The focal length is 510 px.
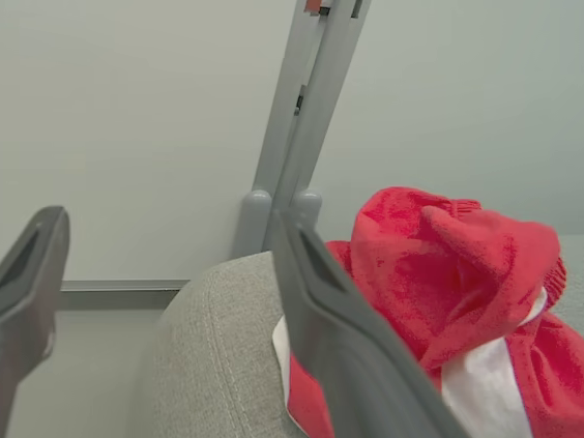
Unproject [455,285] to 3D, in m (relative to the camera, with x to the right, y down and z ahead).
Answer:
(0.074, 0.030, 0.269)

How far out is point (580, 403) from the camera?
24.4 cm

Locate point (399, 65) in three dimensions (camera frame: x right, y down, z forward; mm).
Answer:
(125, -184, 649)

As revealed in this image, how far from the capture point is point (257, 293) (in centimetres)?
37.0

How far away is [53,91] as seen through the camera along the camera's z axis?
1.671 feet

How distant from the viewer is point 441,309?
0.896ft

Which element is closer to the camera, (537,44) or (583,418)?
(583,418)

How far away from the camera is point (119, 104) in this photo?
0.547 meters

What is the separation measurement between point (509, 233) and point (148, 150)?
44.7cm

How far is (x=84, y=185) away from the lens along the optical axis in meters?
0.592

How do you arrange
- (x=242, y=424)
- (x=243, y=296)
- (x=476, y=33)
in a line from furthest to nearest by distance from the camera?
1. (x=476, y=33)
2. (x=243, y=296)
3. (x=242, y=424)

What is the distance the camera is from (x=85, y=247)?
646 mm

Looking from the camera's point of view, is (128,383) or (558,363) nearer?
(558,363)

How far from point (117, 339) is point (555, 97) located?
0.676 meters

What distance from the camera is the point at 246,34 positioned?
55.8cm

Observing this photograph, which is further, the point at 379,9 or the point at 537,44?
the point at 537,44

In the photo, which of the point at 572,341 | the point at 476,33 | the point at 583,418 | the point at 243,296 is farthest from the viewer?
the point at 476,33

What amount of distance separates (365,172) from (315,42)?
0.204 m

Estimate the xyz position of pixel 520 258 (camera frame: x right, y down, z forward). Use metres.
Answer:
(0.088, 0.015, 0.233)

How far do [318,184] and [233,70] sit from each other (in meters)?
0.211

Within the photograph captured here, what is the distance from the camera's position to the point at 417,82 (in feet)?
2.206

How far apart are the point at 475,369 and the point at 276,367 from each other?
0.116 m

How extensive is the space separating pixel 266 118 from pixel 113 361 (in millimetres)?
390
